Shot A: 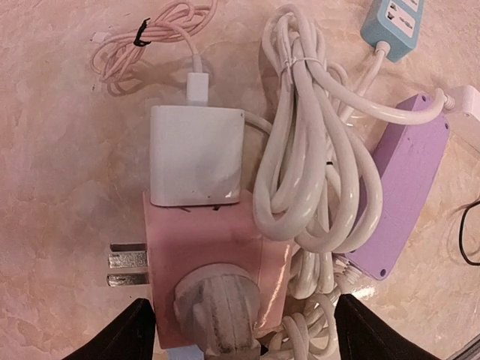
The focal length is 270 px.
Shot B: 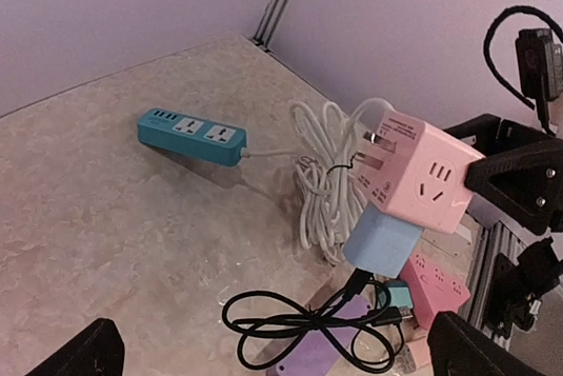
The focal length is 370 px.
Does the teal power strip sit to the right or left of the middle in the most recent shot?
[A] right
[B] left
B
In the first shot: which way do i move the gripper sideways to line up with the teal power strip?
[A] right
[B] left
A
